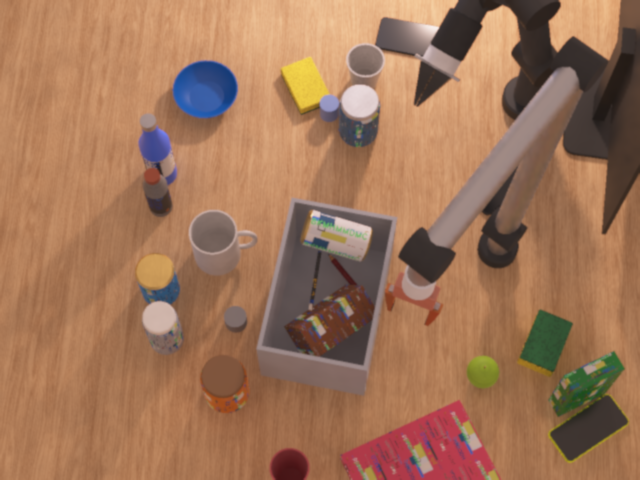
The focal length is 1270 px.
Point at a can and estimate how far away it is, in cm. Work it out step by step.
Location: (336, 235)
Endpoints: (304, 226), (369, 245)
Size in the image = sqrt((369 - 304)^2 + (245 - 226)^2) = 68 px
Real size ≈ 12.5 cm
Distance from the camera = focal length * real size / size in the image = 1270 * 12.5 / 68 = 233.5 cm
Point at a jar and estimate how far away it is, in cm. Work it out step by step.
Location: (225, 383)
Endpoints: (203, 391), (246, 376)
Size in the image = sqrt((246 - 203)^2 + (391 - 376)^2) = 46 px
Real size ≈ 8.3 cm
Distance from the camera = focal length * real size / size in the image = 1270 * 8.3 / 46 = 229.2 cm
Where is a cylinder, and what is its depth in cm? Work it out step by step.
Location: (235, 319)
Endpoints: (235, 306), (235, 332)
Size in the image = 332 - 306 = 26 px
Real size ≈ 5.0 cm
Distance from the camera = focal length * real size / size in the image = 1270 * 5.0 / 26 = 244.2 cm
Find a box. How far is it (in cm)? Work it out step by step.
Location: (331, 320)
Endpoints: (295, 345), (368, 296)
Size in the image = sqrt((368 - 295)^2 + (345 - 296)^2) = 88 px
Real size ≈ 16.3 cm
Distance from the camera = focal length * real size / size in the image = 1270 * 16.3 / 88 = 235.2 cm
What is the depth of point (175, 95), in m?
2.597
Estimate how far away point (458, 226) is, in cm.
189.8
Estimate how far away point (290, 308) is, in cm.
245.7
